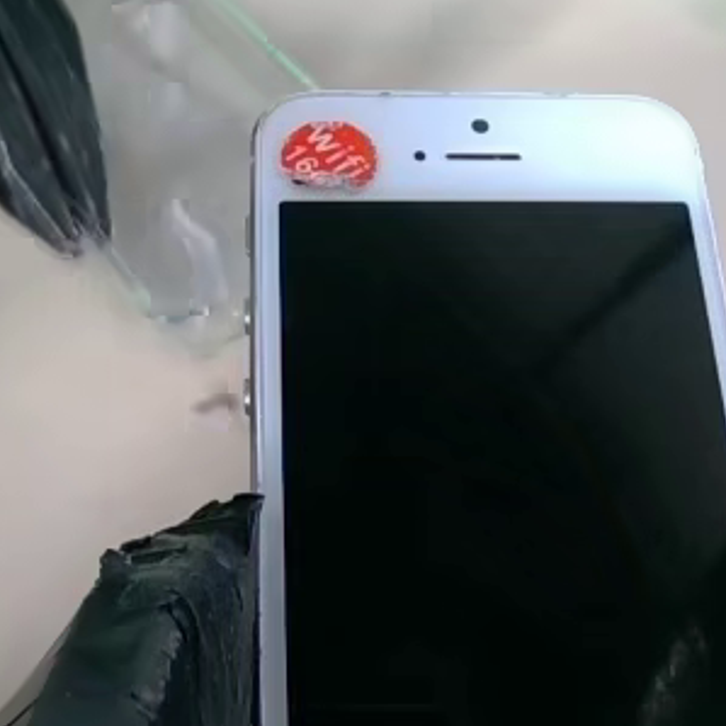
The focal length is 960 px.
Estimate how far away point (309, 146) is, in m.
0.119
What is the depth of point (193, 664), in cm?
7.0
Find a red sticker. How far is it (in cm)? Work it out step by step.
Location: (321, 154)
Edges: (282, 155), (375, 155)
Size in pixels = 375 - 282 = 93 px
Physical size ≈ 1.1 cm
Depth = focal length * physical size / size in pixels = 960 * 1.1 / 93 = 11.4 cm
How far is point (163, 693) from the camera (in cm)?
6.4
